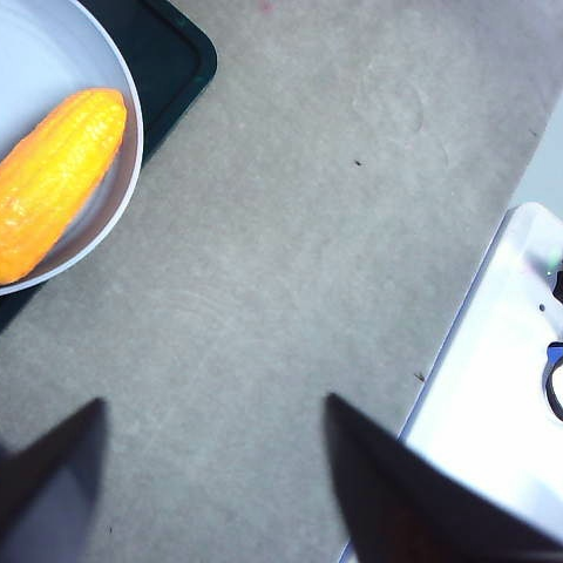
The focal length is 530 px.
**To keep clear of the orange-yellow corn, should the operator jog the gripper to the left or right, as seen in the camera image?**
right

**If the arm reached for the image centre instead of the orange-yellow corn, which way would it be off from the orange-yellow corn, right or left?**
right

